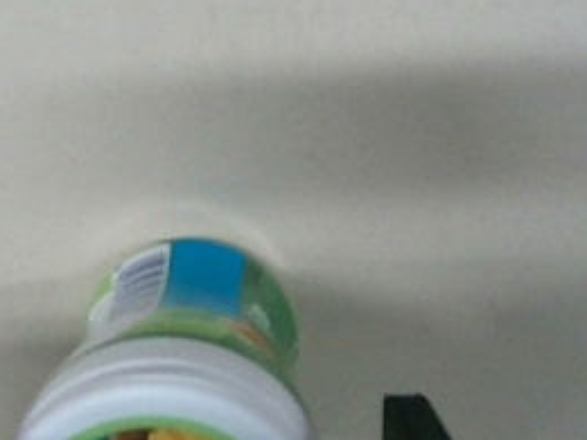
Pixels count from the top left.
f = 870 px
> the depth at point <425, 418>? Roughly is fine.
Somewhere near 0.13 m.
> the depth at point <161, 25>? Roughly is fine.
Somewhere near 0.20 m.
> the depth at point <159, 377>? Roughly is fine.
Somewhere near 0.14 m.
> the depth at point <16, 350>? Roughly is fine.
Somewhere near 0.22 m.
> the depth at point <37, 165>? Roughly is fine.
Somewhere near 0.21 m.
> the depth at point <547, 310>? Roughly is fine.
Somewhere near 0.22 m.
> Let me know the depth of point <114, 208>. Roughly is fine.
The depth is 0.21 m.
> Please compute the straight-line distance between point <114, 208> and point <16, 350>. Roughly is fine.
It comes to 0.04 m.
